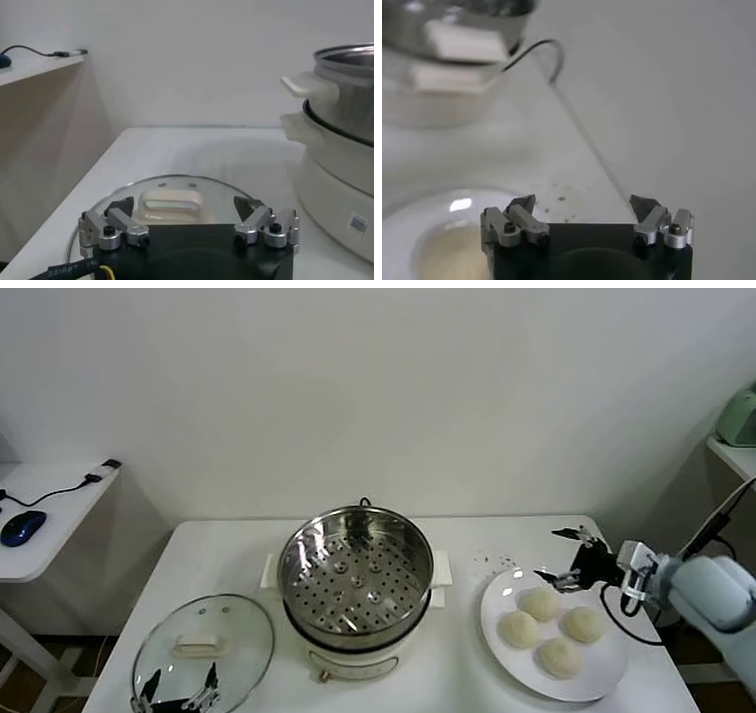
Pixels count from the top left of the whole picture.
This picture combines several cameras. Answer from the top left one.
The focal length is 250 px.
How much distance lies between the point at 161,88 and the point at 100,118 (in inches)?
8.13

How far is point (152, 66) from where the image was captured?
2.131 ft

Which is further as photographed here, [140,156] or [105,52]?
[105,52]

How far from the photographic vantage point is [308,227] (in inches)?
13.93

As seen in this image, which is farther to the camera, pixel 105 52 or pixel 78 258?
pixel 105 52

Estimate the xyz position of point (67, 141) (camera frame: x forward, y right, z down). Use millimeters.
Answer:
(765, -378, 3)

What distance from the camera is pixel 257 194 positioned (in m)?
0.43

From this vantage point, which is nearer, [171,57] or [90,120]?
[171,57]

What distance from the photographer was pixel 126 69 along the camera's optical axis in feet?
2.16

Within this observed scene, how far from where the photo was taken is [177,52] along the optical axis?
0.63 meters

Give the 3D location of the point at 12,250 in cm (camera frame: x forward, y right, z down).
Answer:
(102.4, -76.0, 47.7)

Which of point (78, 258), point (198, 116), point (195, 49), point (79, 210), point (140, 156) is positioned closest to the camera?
point (78, 258)

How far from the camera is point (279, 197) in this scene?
416mm

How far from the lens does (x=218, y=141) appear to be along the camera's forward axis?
61.2cm

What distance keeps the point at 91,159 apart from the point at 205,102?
404 mm

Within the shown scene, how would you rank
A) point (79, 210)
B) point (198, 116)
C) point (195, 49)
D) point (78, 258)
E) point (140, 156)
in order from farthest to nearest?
point (198, 116) → point (195, 49) → point (140, 156) → point (79, 210) → point (78, 258)

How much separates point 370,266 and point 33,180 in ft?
3.06

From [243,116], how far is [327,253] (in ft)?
1.35

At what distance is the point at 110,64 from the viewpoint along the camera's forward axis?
65.8cm

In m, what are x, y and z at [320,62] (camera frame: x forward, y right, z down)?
(0.306, 0.158, -0.092)

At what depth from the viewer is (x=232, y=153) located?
0.55 metres

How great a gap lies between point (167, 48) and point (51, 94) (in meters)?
0.37

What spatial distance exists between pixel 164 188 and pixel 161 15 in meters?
0.42
